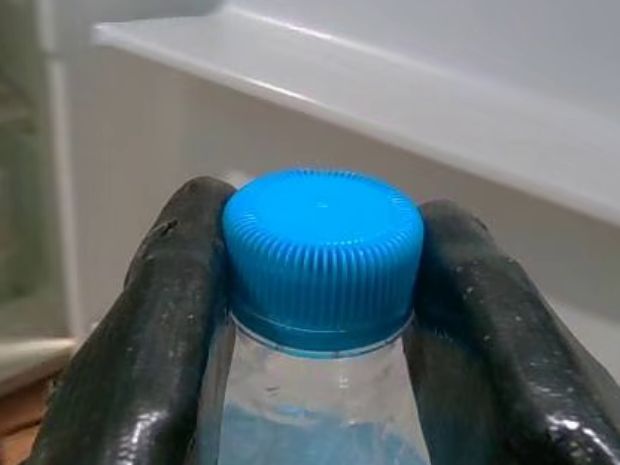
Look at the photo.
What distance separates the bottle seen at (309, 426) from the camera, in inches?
It's roughly 3.6 inches from the lens.
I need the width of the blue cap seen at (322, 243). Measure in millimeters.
Probably around 25 millimeters.
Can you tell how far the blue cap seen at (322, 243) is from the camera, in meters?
Somewhere near 0.075 meters.
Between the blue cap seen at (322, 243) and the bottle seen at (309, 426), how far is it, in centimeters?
Approximately 3.3 centimeters.
